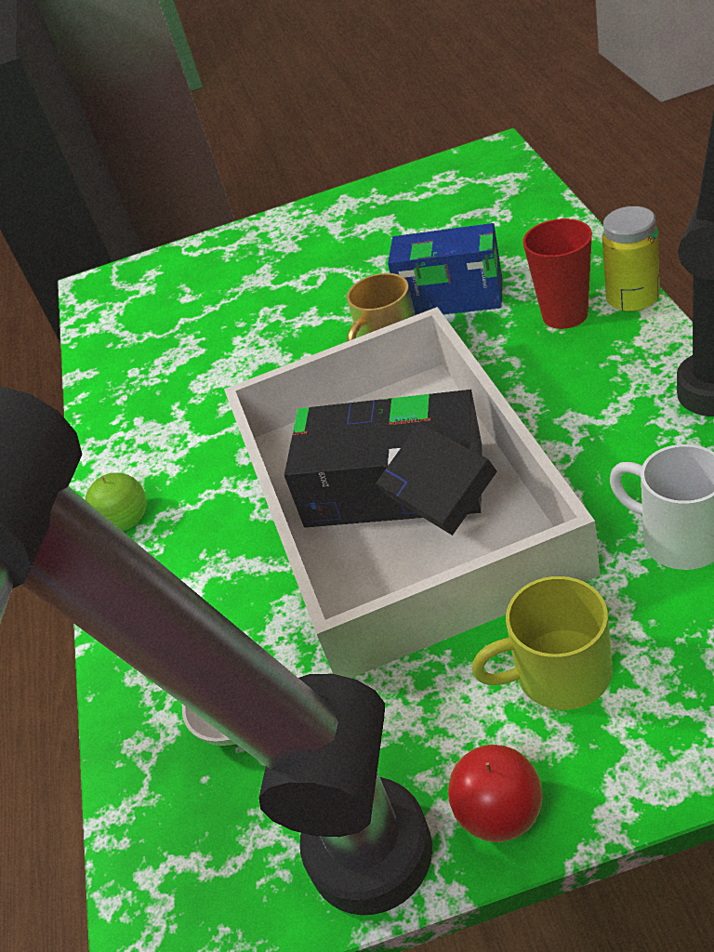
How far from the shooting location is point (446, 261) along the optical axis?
4.004 ft

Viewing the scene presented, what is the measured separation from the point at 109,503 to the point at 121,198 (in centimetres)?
129.8

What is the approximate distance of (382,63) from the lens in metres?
3.385

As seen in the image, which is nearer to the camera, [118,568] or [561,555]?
[118,568]

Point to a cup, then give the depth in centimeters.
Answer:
[561,271], 113.6 centimeters

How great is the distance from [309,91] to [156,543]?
8.623 feet

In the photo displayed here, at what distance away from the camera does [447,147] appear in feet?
9.404

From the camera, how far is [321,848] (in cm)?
76.8

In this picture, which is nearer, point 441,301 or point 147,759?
point 147,759

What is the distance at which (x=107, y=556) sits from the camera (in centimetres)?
55.3

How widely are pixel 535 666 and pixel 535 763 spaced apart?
0.259ft

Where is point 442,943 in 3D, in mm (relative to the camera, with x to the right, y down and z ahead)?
(111, 608, 1323)

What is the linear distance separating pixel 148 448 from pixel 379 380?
28.9 centimetres

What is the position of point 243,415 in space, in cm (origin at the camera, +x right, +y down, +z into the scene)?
(-12.3, -6.6, 110.0)

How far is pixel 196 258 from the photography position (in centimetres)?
151.6

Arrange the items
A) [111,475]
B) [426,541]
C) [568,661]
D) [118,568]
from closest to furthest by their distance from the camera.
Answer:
[118,568] → [568,661] → [426,541] → [111,475]

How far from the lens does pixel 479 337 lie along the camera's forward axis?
122.8cm

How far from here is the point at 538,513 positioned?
100.1 cm
